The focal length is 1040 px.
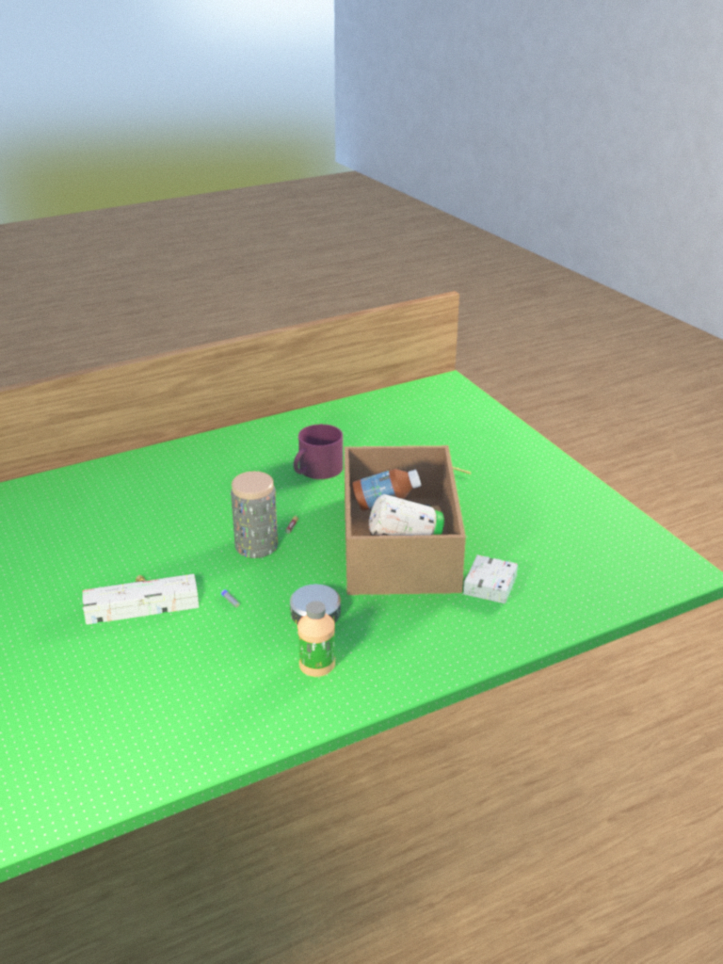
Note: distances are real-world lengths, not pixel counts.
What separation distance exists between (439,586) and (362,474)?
1.052 feet

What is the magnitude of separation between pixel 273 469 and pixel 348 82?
491.2 centimetres

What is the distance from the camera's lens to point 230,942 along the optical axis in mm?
2136

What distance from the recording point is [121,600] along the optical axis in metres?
1.741

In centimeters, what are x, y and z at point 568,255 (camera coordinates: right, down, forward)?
(103.5, -113.4, 523.0)

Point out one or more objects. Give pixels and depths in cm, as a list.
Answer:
- bottle (316, 640): 160.3 cm

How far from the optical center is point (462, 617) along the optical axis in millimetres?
1765

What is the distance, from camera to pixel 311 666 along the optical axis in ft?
5.359

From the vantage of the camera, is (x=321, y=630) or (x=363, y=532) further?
(x=363, y=532)

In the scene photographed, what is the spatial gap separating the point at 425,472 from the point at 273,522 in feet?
1.096

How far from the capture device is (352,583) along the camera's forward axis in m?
1.800

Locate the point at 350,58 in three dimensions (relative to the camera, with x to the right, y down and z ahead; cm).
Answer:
(-6.6, -256.5, 633.1)

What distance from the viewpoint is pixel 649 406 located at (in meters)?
4.052

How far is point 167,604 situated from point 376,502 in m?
0.402

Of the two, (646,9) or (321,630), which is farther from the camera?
(646,9)

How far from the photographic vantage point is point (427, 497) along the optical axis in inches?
81.12

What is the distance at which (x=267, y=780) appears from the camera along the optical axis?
2.491m

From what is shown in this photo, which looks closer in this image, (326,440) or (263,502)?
(263,502)
